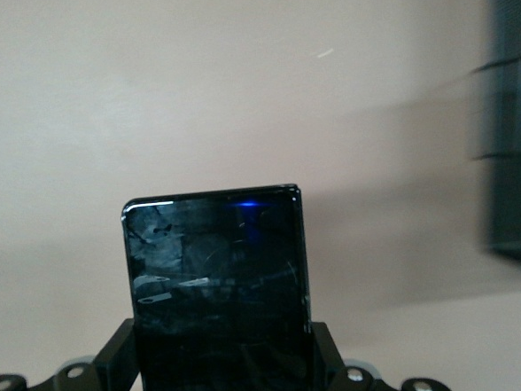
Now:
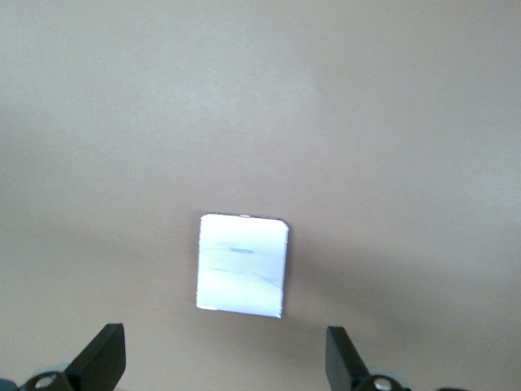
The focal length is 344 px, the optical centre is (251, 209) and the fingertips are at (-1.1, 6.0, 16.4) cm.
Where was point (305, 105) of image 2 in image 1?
[125, 99]
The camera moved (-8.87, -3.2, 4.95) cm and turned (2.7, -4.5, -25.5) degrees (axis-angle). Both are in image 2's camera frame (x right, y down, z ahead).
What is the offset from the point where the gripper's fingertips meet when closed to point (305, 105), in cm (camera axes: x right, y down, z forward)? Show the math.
Match in image 1: (125, 99)
Lens distortion: small
Without the rotation = (125, 99) rotated by (-2.7, 4.5, 25.5) degrees = (209, 82)
Shift in x = 209 − 305 = -96 px
Pixels from centre = 209 − 251 = -42 px
Depth = (focal length × move right − pixels from centre × move ahead) / shift = (344 × (-8.87) − (-42) × 4.95) / (-96) = (-3051.28 − (-207.9)) / (-96) = -2843.38 / (-96) = 29.6 cm
Right of the camera = (x − centre x) × depth / focal length = (305 − 251) × 29.6 / 344 = 4.6 cm
Down from the camera = (y − centre y) × depth / focal length = (105 − 209) × 29.6 / 344 = -8.9 cm
Offset = (right, down, depth) − fingertips = (4.6, -8.9, 29.6) − (-1.1, 6.0, 16.4) = (5.7, -14.9, 13.2) cm
Between the fingers? no
